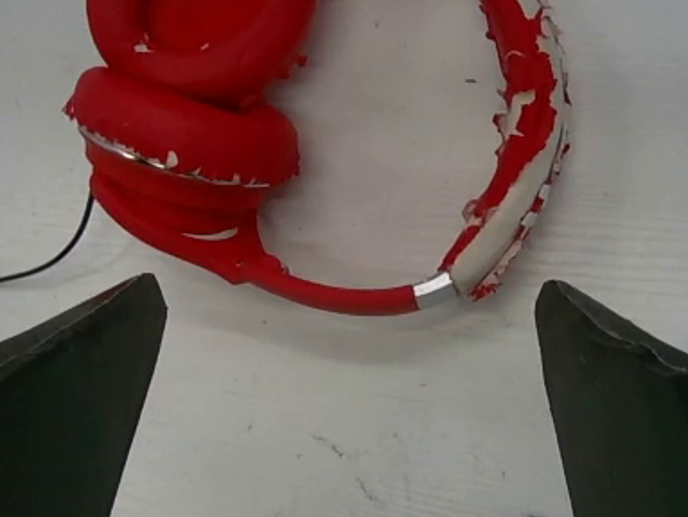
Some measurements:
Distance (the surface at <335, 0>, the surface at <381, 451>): 199 millimeters
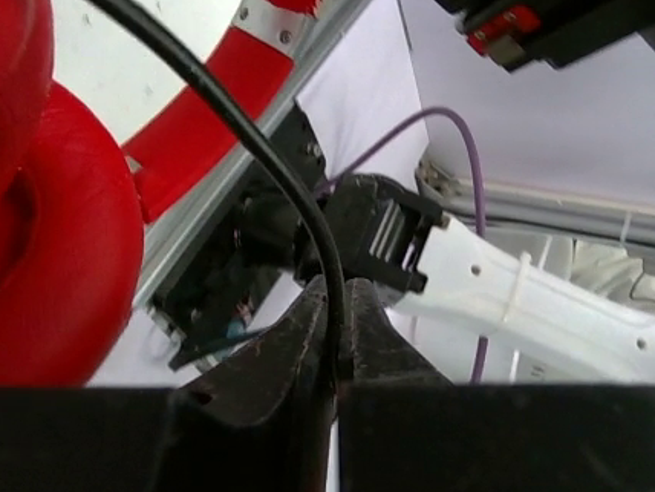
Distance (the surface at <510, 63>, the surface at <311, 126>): 379 millimeters
